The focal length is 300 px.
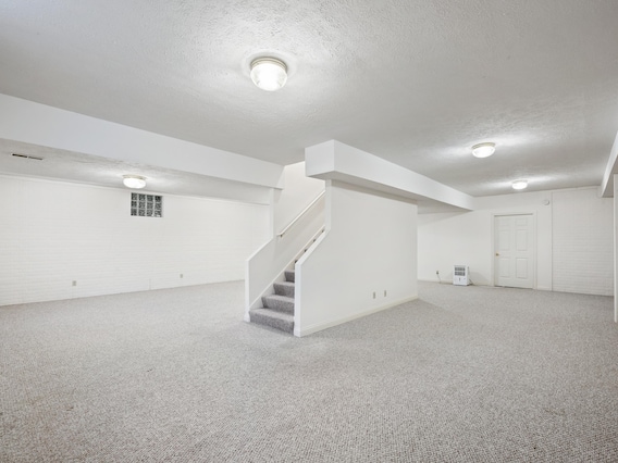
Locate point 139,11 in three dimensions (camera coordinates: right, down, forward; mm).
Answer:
(-951, -1234, 1653)

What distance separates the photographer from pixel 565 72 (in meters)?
2.37

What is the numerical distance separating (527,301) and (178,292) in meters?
7.43

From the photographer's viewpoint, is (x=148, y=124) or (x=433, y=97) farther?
(x=148, y=124)

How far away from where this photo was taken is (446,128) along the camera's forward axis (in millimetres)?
3518

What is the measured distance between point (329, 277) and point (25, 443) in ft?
11.0

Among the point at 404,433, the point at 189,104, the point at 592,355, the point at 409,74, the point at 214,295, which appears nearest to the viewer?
the point at 404,433

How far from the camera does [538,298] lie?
6.73 metres

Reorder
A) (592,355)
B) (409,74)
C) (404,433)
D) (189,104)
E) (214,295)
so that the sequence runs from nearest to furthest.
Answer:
(404,433) → (409,74) → (189,104) → (592,355) → (214,295)

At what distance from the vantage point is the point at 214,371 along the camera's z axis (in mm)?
2825

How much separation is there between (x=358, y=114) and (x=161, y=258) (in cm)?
624

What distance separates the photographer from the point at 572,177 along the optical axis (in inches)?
245

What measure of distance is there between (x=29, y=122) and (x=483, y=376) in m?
4.84

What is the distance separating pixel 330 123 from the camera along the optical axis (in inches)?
130

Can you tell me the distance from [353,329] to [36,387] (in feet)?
11.2

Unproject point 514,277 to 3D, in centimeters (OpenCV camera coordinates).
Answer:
(543, 123, 829)

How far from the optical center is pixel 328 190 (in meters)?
4.46

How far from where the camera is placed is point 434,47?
6.66 ft

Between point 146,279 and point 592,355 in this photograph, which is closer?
point 592,355

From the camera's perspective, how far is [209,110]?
2972 mm

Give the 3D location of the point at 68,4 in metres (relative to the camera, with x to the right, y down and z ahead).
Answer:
(-1.32, -1.24, 1.59)

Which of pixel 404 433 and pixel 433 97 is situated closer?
pixel 404 433

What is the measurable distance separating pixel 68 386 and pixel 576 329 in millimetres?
6034
